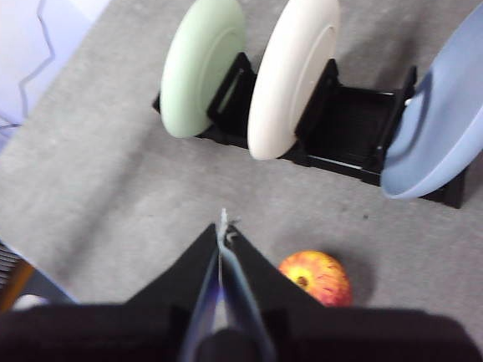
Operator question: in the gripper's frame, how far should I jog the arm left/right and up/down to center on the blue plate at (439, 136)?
The gripper should go 8.4 inches right and 1.6 inches down.
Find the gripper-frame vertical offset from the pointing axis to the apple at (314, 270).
For the arm to point straight at the apple at (314, 270), its up/down shift in the gripper's own frame is 6.0 inches down.
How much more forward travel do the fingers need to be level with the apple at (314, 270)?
7.0 inches forward.
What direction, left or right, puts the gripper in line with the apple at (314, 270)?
Right, that's it.
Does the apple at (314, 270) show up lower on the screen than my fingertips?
Yes.
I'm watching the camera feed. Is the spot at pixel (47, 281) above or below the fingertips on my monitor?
In the picture, the spot at pixel (47, 281) is below the fingertips.
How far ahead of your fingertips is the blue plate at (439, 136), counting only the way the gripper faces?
9.4 inches or so.
